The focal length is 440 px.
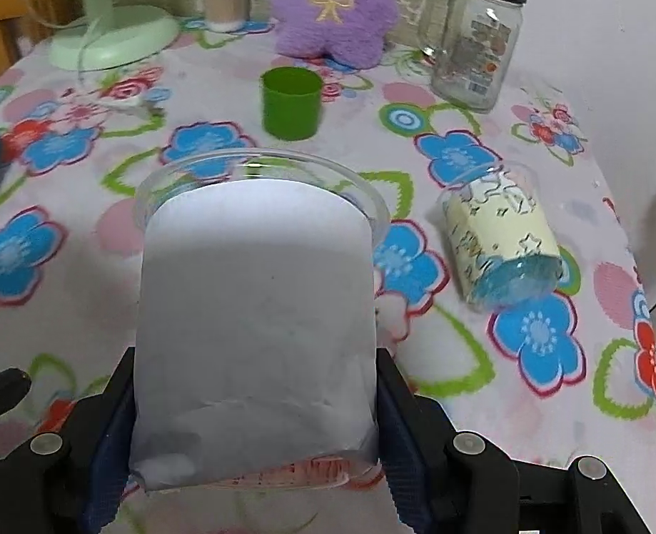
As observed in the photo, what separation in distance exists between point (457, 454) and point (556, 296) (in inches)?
10.25

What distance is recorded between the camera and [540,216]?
24.3 cm

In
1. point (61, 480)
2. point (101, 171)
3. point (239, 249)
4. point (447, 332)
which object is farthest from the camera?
point (101, 171)

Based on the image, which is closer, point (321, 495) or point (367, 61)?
point (321, 495)

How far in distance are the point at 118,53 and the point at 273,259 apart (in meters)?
0.462

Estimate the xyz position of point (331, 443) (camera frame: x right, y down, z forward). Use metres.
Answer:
(0.002, 0.035, 0.082)

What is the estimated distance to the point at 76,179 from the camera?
0.303 metres

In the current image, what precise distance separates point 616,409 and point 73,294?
366mm

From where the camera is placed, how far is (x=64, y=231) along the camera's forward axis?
0.271 metres

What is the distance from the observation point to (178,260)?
0.299 feet

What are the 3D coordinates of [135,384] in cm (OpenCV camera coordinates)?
(-4.2, 2.7, 8.8)

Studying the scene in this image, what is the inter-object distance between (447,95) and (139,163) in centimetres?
31.7

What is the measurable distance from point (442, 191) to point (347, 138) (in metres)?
0.095

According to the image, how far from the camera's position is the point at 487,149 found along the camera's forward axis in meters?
0.392

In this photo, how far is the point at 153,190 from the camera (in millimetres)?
304

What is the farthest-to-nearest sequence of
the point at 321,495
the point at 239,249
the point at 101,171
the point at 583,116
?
the point at 583,116, the point at 101,171, the point at 321,495, the point at 239,249

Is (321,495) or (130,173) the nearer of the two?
(321,495)

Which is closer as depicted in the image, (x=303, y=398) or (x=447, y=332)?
(x=303, y=398)

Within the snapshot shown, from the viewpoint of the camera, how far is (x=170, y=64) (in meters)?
0.426

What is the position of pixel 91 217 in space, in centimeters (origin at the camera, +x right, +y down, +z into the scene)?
(-16.9, -3.5, 28.2)

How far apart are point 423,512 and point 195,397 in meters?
0.049

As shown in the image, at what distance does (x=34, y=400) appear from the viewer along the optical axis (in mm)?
198

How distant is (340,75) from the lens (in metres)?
0.440
